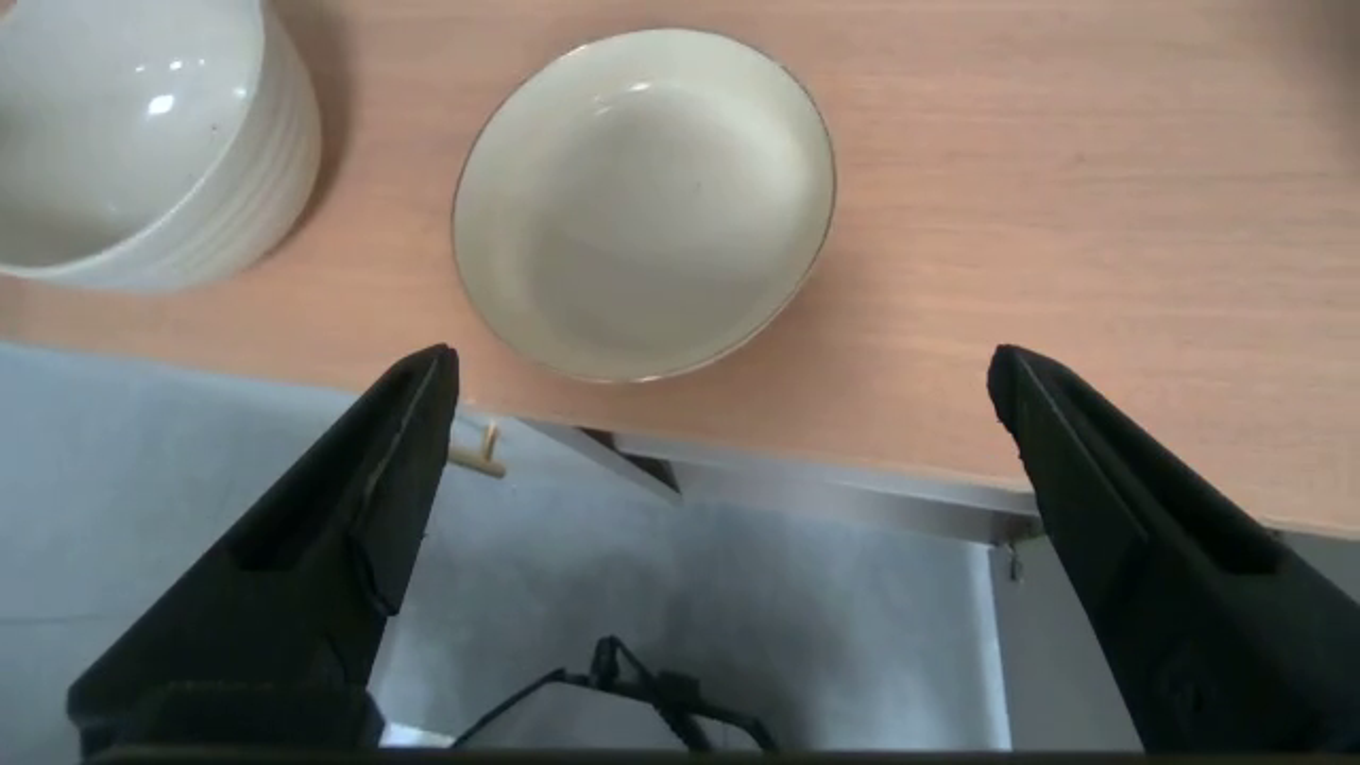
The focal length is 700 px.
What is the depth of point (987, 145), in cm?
22.6
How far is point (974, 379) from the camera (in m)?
0.203
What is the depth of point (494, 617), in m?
1.013
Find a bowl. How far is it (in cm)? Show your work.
Pixel: (644, 200)
Endpoints: (453, 206), (831, 206)
Apparent span = 831 - 453 = 378 px
Physical span ≈ 14.2 cm
Distance = focal length * physical span / apparent span = 700 * 14.2 / 378 = 26.3 cm
